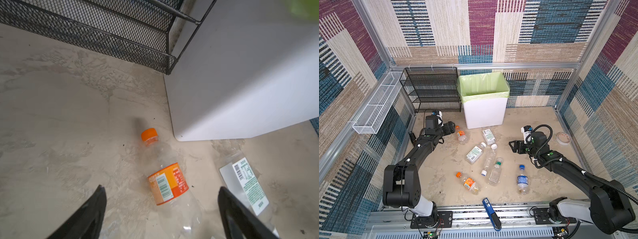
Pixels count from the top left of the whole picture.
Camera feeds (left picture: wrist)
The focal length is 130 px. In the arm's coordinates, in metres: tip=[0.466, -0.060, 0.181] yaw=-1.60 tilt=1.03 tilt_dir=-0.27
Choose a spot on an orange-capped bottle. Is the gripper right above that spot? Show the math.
Orange-capped bottle: pixel (170, 178)
Going straight down, the gripper lands at: (124, 196)
Offset right in the image ≈ 0.056 m
Offset up in the image ≈ 0.021 m
Image right, in the arm's axes = (cos(yaw), sin(yaw)) = (cos(-1.60), sin(-1.60)) = (-0.029, -1.000)
Image up, in the arm's axes = (-sin(yaw), cos(yaw)) = (1.000, -0.029)
Move = offset right × image right + offset up × image up = 0.056 × (-0.029, -1.000) + 0.021 × (1.000, -0.029) = (0.019, -0.057) m
New position = tip + move = (0.466, -0.060) + (0.019, -0.057) = (0.485, -0.117) m
Distance to move = √(0.019² + (-0.057)²) = 0.060 m
Lined up (within 0.02 m)? 0.060 ≥ 0.02, so no
